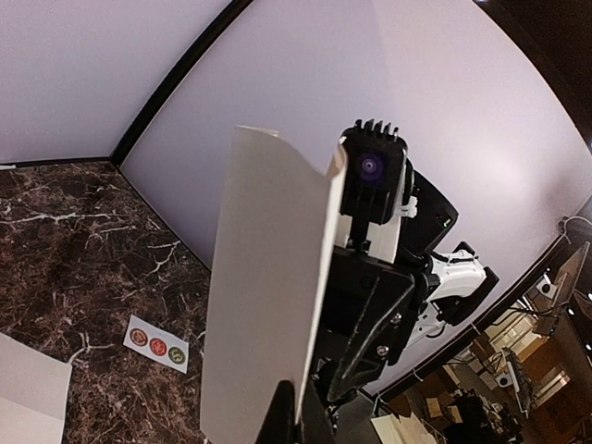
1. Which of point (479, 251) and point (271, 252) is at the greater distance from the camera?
point (479, 251)
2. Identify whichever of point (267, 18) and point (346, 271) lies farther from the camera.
point (267, 18)
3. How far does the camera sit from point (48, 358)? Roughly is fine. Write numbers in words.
thirty centimetres
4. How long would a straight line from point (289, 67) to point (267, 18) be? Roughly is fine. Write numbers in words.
fifteen centimetres
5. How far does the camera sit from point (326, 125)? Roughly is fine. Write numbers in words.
seventy centimetres
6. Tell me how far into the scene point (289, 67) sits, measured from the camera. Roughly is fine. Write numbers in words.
sixty-nine centimetres
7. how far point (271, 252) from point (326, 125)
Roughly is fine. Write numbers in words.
sixty-four centimetres
